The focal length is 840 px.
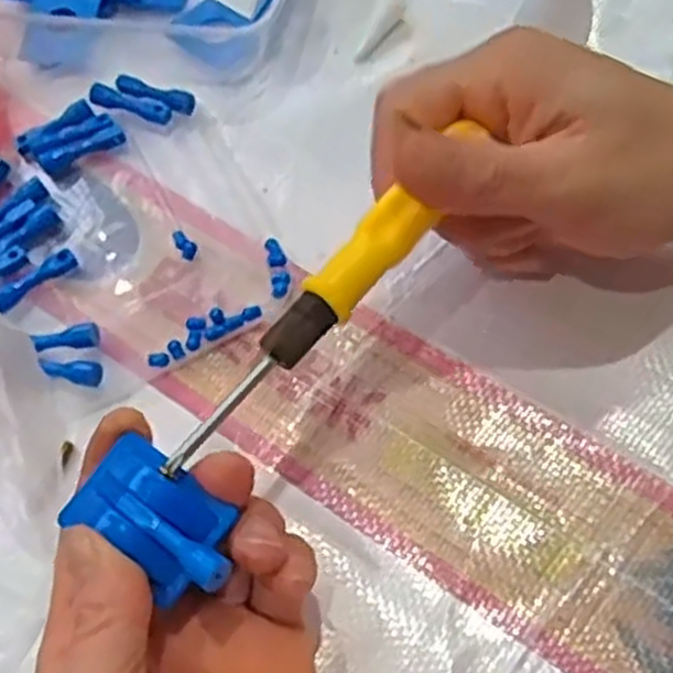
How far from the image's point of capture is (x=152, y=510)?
22.9 centimetres

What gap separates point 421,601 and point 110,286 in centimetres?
17.6

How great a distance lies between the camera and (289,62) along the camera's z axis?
0.400 m

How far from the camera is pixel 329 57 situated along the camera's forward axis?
0.400 meters

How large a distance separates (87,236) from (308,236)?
0.094 m

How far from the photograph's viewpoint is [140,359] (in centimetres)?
32.8

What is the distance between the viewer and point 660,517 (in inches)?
11.02

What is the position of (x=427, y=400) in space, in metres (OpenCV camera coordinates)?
(0.034, 0.024, 0.309)

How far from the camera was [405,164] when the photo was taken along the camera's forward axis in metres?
0.245

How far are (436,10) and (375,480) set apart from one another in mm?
234

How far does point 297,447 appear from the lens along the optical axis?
0.997 ft

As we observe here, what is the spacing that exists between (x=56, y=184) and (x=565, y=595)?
268 mm

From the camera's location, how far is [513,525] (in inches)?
11.12

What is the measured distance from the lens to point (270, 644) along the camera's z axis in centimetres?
24.5

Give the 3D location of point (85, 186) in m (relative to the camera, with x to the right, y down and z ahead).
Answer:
(-0.108, -0.064, 0.370)

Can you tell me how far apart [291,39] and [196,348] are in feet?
0.564

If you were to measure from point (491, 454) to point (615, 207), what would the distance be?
0.094 meters

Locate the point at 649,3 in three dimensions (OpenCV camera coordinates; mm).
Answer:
(144, -152, 399)

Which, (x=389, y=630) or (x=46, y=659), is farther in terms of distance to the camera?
(x=389, y=630)
